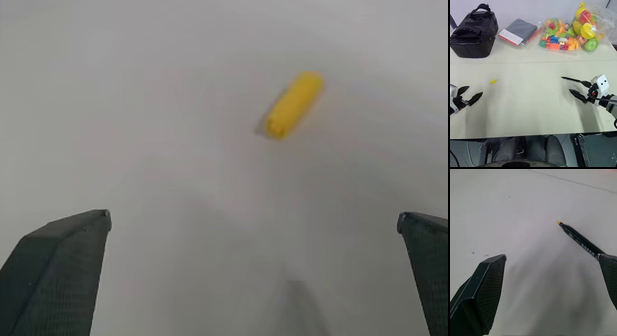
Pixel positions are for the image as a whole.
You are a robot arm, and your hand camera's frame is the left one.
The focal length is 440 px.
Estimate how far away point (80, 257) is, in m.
0.081
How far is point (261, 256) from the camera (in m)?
0.139
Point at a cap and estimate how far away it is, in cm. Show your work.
Location: (293, 105)
Edge pixels: (282, 96), (306, 114)
Size in pixels = sqrt((306 - 282)^2 + (114 - 96)^2) = 30 px
True size ≈ 1.3 cm
Distance = focal length * true size / size in pixels = 440 * 1.3 / 30 = 19.1 cm
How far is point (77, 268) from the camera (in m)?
0.080
